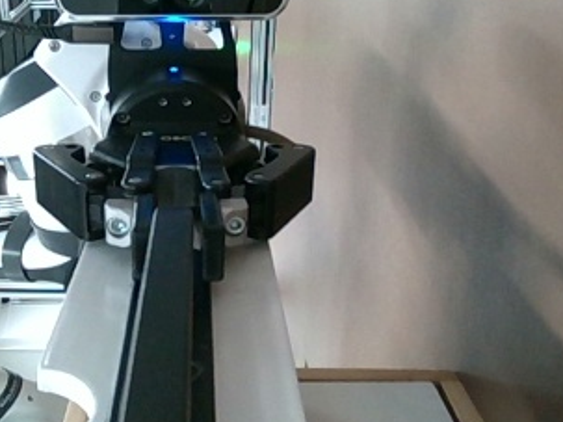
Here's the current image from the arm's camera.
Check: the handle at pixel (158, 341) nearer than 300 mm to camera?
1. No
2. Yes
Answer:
2
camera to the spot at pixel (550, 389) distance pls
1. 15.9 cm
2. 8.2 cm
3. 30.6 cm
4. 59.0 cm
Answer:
3
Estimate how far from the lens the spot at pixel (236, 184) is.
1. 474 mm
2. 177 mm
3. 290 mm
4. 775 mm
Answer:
3
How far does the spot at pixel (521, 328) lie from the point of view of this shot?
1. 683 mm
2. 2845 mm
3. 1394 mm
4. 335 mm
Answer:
4
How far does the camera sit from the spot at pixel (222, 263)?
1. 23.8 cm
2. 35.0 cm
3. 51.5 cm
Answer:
1
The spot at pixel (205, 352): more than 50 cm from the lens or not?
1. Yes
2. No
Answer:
2
